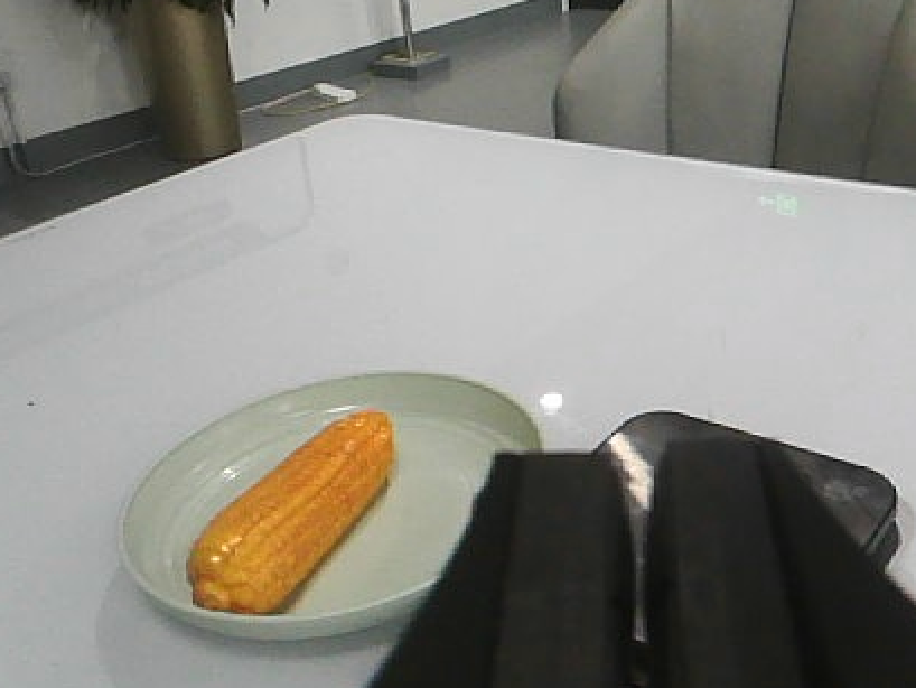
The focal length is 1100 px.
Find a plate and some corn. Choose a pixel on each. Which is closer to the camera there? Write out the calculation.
Plate: pixel (451, 420), depth ≈ 59.8 cm
Corn: pixel (272, 536), depth ≈ 46.8 cm
Comparison: 46.8 < 59.8
Closer to the camera: corn
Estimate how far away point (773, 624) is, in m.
0.089
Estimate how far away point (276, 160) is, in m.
1.110
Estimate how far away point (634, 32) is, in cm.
129.9
